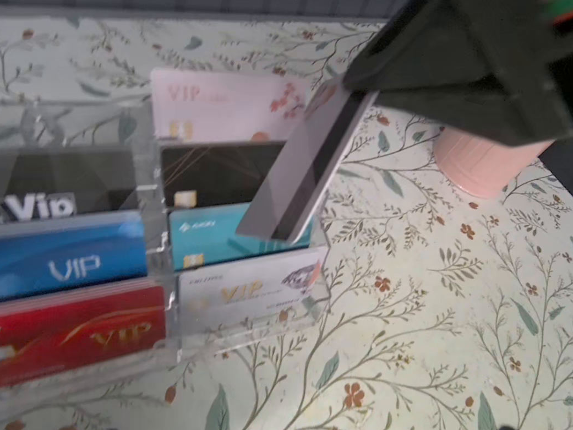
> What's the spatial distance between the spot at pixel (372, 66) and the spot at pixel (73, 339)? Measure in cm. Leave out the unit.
18.6
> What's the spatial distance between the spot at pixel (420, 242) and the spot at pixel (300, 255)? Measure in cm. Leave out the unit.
16.3
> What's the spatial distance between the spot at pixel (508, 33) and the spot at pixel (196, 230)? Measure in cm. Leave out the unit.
16.3
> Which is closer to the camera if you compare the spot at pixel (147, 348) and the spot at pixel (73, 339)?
spot at pixel (73, 339)
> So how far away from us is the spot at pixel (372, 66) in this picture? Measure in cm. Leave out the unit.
13.2
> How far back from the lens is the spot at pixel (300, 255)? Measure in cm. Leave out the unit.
22.7
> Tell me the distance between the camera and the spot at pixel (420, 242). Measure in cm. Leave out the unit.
33.9
